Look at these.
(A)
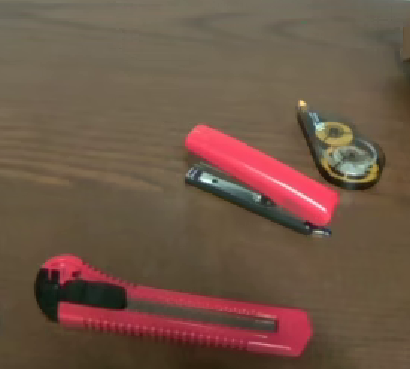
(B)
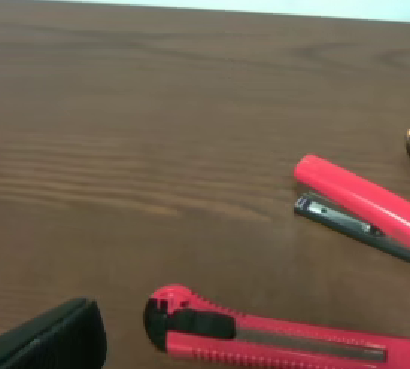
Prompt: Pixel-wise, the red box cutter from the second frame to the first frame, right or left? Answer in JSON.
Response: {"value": "left"}

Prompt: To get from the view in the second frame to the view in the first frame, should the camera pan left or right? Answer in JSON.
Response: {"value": "right"}

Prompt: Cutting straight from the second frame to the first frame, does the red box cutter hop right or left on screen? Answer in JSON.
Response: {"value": "left"}

